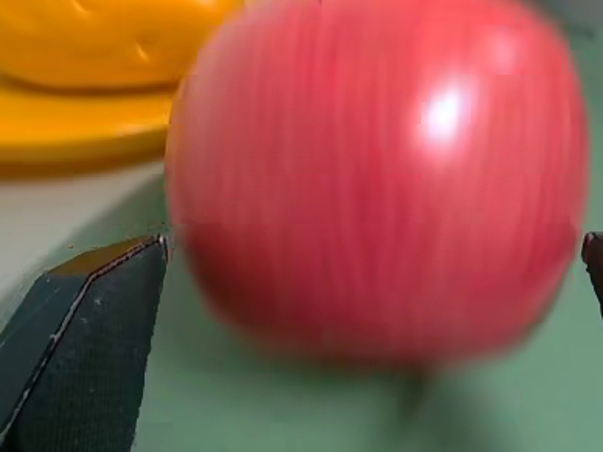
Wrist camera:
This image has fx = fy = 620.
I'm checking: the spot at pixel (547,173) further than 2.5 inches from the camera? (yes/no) yes
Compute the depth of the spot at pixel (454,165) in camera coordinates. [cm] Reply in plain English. From the viewpoint of this photo, the spot at pixel (454,165) is 8.6 centimeters away.
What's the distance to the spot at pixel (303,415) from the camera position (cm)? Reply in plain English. The distance between the lens and the spot at pixel (303,415) is 11.9 centimeters.
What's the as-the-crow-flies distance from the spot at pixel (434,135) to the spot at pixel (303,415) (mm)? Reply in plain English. A straight line from the spot at pixel (434,135) to the spot at pixel (303,415) would be 62 millimeters long.
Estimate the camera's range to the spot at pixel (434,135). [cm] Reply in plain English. The distance between the lens and the spot at pixel (434,135) is 8.6 centimeters.
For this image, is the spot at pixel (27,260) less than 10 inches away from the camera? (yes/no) yes
